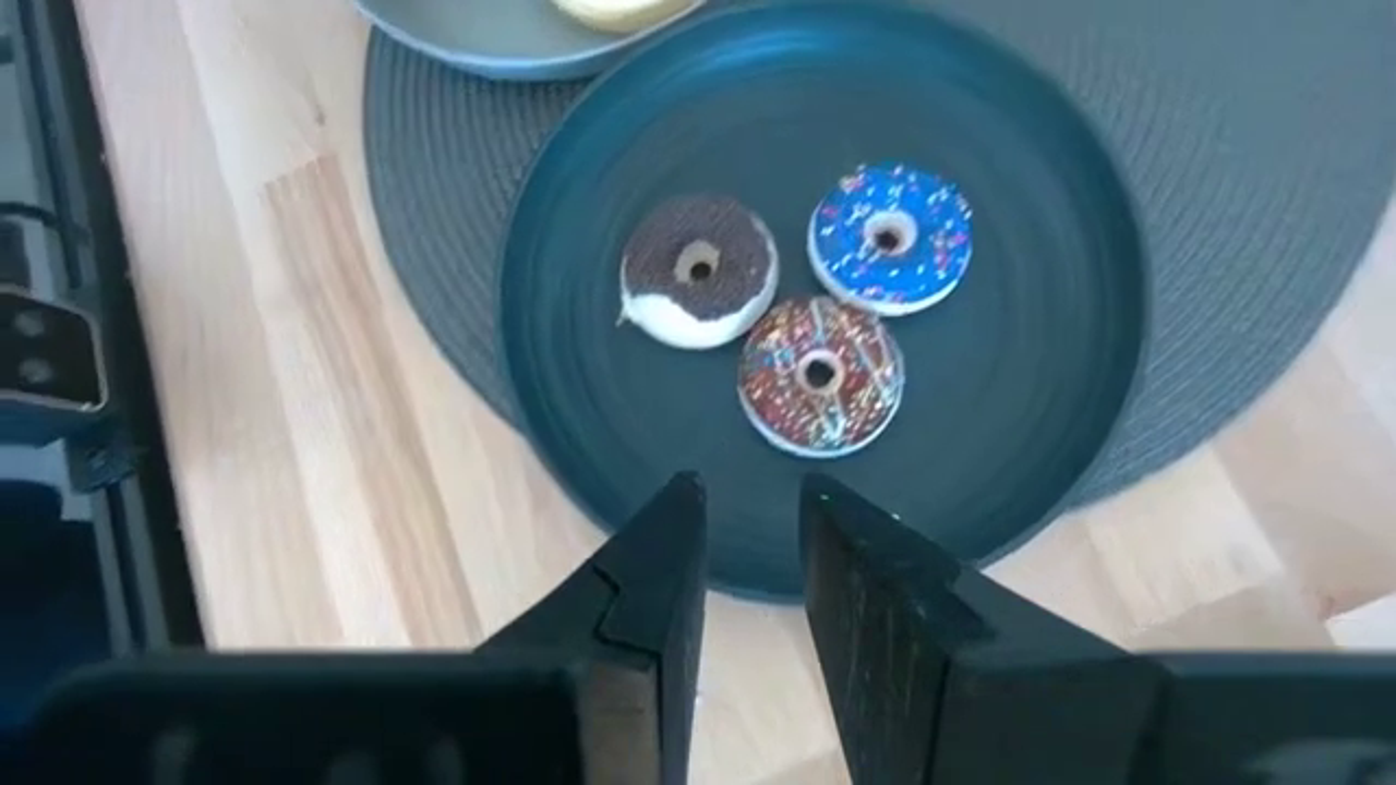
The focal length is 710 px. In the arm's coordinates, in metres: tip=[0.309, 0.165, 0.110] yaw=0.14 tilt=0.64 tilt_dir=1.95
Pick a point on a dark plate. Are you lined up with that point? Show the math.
Dark plate: at (1048, 328)
Where the gripper would land if lowered straight down: (796, 547)
Error right in the picture: about 0.079 m
Error up in the picture: about 0.065 m
Picture right, in the arm's axes = (cos(yaw), sin(yaw)) = (cos(0.14), sin(0.14)) = (0.990, 0.140)
Picture up, in the arm's axes = (-sin(yaw), cos(yaw)) = (-0.140, 0.990)
Move = error right * picture right + error up * picture up = 0.079 * (0.990, 0.140) + 0.065 * (-0.140, 0.990) = (0.069, 0.075) m
New position = tip + move = (0.309, 0.165) + (0.069, 0.075) = (0.378, 0.240) m
Length of the move = sqrt(0.069^2 + 0.075^2) = 0.102 m
Lined up (within 0.02 m)? 0.102 >= 0.02, so no
